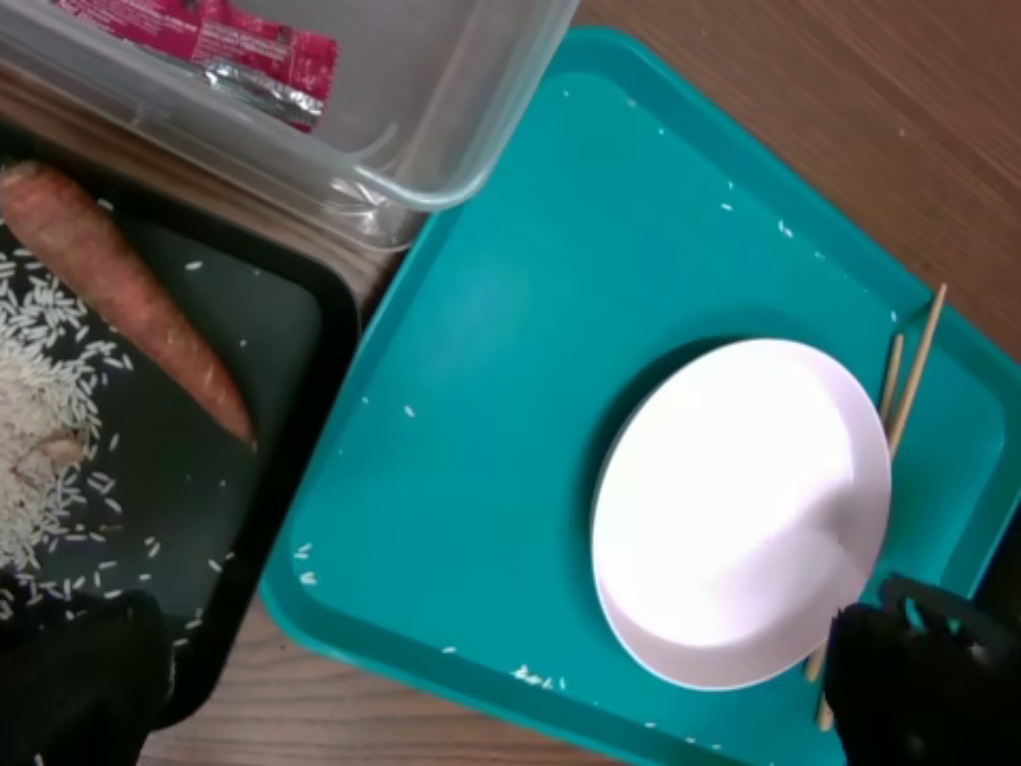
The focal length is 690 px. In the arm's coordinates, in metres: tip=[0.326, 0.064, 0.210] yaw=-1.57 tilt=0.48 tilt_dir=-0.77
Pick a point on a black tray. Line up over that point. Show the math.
Black tray: pixel (264, 296)
Where the gripper would land: (331, 409)
Offset right in the image ≈ -0.025 m
Offset up in the image ≈ 0.046 m
Image right, in the arm's axes = (cos(yaw), sin(yaw)) = (cos(-1.57), sin(-1.57)) = (0.001, -1.000)
Image up, in the arm's axes = (-sin(yaw), cos(yaw)) = (1.000, 0.001)
Move = offset right · image right + offset up · image up = -0.025 · (0.001, -1.000) + 0.046 · (1.000, 0.001) = (0.046, 0.025) m
Target = tip + move = (0.326, 0.064) + (0.046, 0.025) = (0.372, 0.089) m
Length of the move = √(0.046² + 0.025²) = 0.052 m
Already lined up (within 0.02 m)? 0.052 ≥ 0.02, so no
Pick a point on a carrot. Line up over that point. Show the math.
Carrot: pixel (60, 224)
Where the gripper would land: (331, 409)
Offset right in the image ≈ -0.091 m
Offset up in the image ≈ 0.070 m
Image right, in the arm's axes = (cos(yaw), sin(yaw)) = (cos(-1.57), sin(-1.57)) = (0.001, -1.000)
Image up, in the arm's axes = (-sin(yaw), cos(yaw)) = (1.000, 0.001)
Move = offset right · image right + offset up · image up = -0.091 · (0.001, -1.000) + 0.070 · (1.000, 0.001) = (0.070, 0.091) m
Target = tip + move = (0.326, 0.064) + (0.070, 0.091) = (0.396, 0.155) m
Length of the move = √(0.070² + 0.091²) = 0.115 m
Already lined up (within 0.02 m)? 0.115 ≥ 0.02, so no
